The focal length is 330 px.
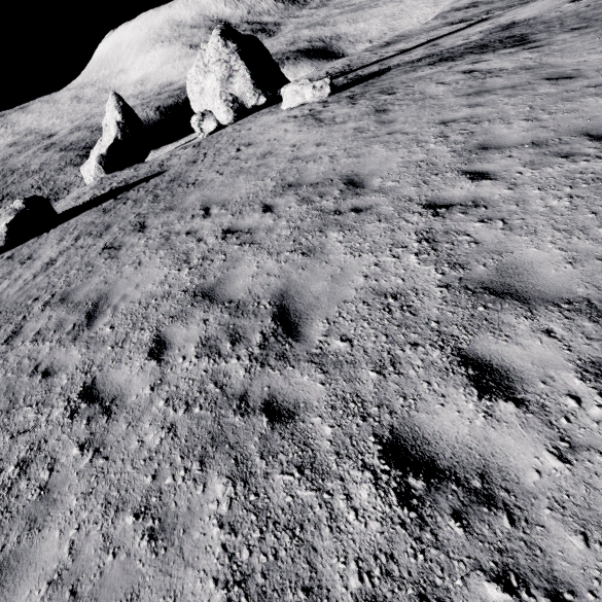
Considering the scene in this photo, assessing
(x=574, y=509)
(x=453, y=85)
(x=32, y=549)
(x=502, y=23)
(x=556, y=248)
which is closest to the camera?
(x=574, y=509)

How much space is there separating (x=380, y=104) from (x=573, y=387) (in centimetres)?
1191

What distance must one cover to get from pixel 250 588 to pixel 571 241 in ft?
15.4

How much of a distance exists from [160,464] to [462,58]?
17.4 metres

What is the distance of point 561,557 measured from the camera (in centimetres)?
195

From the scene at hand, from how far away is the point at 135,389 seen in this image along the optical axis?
13.7ft

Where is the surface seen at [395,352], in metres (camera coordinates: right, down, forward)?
(0.99, 0.54, 3.44)

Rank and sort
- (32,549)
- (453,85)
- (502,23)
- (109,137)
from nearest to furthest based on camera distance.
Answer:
(32,549) < (453,85) < (502,23) < (109,137)

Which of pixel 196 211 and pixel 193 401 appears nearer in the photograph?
pixel 193 401

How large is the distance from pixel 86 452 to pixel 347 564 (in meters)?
3.06

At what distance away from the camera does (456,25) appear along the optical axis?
4142 cm

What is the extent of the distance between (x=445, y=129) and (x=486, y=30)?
16.2 meters

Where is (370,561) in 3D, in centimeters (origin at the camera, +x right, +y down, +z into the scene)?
(48, 178, 220)

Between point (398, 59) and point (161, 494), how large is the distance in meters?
27.7

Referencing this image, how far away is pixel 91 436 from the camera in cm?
377

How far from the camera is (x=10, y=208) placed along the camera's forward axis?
42.8 ft

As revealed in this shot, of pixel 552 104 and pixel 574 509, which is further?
pixel 552 104

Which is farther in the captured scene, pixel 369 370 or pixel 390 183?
pixel 390 183

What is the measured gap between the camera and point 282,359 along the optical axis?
12.6ft

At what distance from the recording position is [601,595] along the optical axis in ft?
5.89

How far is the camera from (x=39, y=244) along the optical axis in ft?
38.7

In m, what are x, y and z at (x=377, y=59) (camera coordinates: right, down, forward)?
(8.25, -26.23, 36.75)

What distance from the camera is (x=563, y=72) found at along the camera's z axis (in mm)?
8309
